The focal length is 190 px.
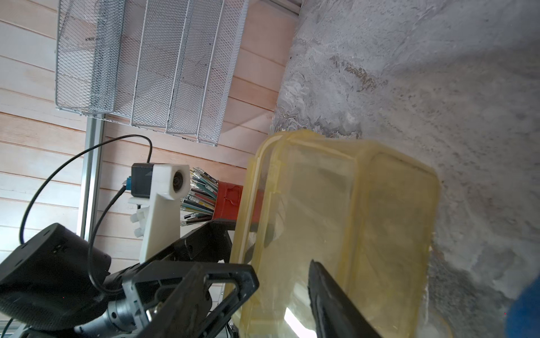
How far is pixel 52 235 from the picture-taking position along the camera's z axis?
0.152 m

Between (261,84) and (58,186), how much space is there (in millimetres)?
601

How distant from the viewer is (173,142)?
0.539m

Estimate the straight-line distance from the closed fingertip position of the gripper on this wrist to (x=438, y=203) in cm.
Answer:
13.6

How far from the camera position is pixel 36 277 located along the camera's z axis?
14.2cm

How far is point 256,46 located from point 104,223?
2.116 feet

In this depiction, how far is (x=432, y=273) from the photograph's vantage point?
13.0cm

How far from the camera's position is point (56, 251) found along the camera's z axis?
15.2 cm

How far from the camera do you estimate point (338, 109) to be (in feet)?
0.841

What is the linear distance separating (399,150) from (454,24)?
9.4cm

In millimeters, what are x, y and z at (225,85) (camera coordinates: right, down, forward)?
(-81, -187, 465)

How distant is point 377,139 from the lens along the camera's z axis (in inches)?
7.47

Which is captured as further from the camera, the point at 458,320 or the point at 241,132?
the point at 241,132

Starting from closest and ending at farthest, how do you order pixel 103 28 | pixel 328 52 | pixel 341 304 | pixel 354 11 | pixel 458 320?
pixel 341 304
pixel 458 320
pixel 354 11
pixel 328 52
pixel 103 28

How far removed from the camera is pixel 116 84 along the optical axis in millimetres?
437

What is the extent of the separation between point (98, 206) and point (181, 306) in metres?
0.631

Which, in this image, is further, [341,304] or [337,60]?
[337,60]

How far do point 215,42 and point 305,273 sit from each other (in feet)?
1.575

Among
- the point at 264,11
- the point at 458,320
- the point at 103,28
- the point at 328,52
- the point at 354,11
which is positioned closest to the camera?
the point at 458,320

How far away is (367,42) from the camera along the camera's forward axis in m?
0.225

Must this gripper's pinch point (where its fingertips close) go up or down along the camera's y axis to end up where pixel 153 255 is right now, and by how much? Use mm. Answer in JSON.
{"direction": "down", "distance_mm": 21}

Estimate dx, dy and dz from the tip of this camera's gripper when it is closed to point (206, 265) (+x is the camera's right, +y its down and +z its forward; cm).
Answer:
(-3.7, 1.4, 3.7)

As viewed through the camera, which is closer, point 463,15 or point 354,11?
point 463,15

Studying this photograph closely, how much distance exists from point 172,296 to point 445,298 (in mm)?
165

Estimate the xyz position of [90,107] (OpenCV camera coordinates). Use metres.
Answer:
(-0.364, -0.120, 0.408)

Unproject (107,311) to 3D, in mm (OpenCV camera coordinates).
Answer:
(-138, 123, 172)

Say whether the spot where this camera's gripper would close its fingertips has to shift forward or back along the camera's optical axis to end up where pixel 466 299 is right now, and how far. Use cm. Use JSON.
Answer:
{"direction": "forward", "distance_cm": 1.8}
